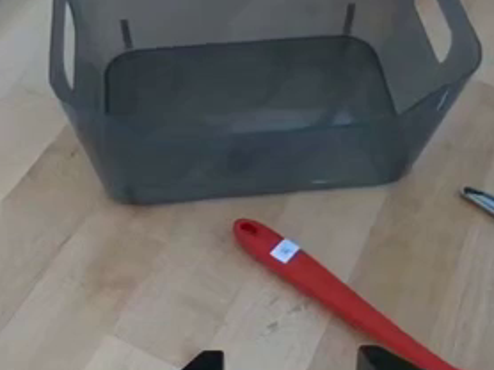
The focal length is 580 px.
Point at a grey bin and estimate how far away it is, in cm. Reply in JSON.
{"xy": [253, 80], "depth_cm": 35.8}
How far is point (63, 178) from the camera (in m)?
0.32
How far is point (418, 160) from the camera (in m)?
0.33
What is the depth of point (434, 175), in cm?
32.5
